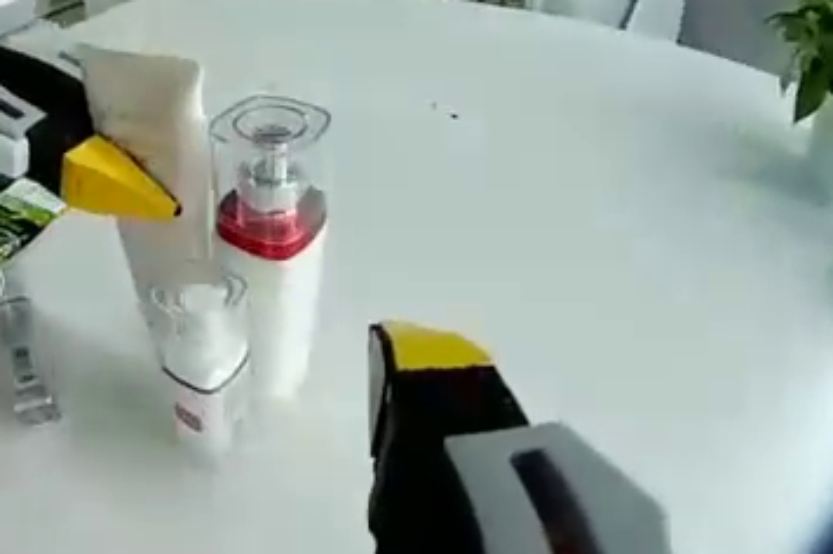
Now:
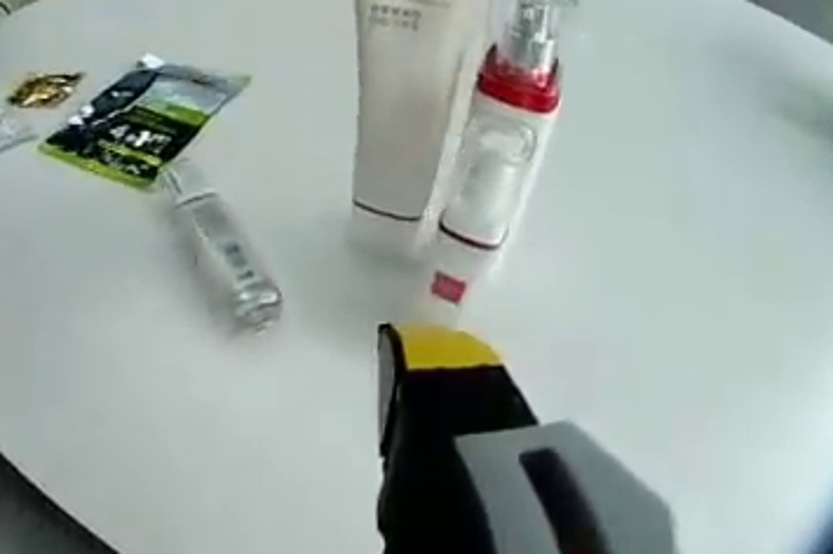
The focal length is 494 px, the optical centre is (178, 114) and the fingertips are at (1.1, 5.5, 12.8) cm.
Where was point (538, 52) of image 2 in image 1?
[278, 196]
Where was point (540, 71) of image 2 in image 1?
[284, 215]
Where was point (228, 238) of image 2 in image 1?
[22, 342]
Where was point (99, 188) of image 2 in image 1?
out of view
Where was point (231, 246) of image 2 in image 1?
[21, 350]
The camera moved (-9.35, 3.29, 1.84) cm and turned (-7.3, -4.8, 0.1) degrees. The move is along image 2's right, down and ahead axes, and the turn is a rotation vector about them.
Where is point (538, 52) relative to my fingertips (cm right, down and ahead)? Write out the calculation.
Same point in image 1: (278, 196)
Lens distortion: too large to triangulate
Estimated depth ≈ 15.4 cm
Right of the camera ≈ 14.1 cm
Down from the camera ≈ -2.4 cm
From the fingertips = (right, down, depth) − fingertips = (14.1, -2.4, 15.4) − (1.1, 5.5, 12.8) = (13.0, -7.9, 2.6) cm
Between the fingers? no
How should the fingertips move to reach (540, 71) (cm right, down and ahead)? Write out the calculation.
Same point in image 1: (284, 215)
Lens distortion: too large to triangulate
Estimated depth ≈ 15.6 cm
Right of the camera ≈ 14.3 cm
Down from the camera ≈ -1.7 cm
From the fingertips = (right, down, depth) − fingertips = (14.3, -1.7, 15.6) − (1.1, 5.5, 12.8) = (13.2, -7.2, 2.8) cm
Between the fingers? no
